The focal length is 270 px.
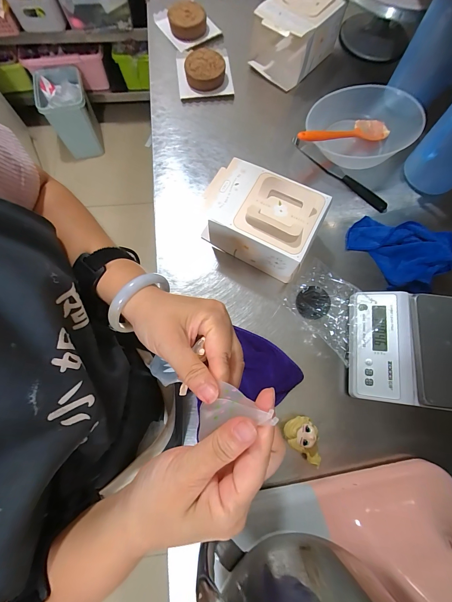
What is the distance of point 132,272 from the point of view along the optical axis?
259mm

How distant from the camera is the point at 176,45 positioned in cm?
74.2

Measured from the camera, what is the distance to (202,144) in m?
0.628

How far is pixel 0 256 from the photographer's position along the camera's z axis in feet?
0.583

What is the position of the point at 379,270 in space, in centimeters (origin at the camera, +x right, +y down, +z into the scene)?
(31.1, -6.3, 55.0)

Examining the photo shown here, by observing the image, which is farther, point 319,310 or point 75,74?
point 75,74

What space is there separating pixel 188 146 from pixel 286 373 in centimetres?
54.1

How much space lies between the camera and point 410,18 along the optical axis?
0.601m

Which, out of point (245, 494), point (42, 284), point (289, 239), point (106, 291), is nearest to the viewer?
point (245, 494)

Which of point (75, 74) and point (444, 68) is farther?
point (75, 74)

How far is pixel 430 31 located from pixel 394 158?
270 millimetres

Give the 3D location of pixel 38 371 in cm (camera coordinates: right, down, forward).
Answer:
(-12.6, 4.7, 18.3)

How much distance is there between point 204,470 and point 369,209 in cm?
62.1

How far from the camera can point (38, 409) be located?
0.615 feet

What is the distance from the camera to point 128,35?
1358 mm

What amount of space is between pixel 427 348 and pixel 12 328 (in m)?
0.554

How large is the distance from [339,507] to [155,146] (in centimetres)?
77.7

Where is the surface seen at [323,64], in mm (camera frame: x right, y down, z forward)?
(265, -639, 736)

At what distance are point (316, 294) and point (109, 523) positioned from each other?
44.2cm

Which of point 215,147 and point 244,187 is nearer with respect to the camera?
point 244,187

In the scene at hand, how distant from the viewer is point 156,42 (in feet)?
2.487

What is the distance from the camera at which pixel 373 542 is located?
0.364 m

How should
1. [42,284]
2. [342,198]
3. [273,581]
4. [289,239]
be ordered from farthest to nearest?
[342,198]
[289,239]
[273,581]
[42,284]
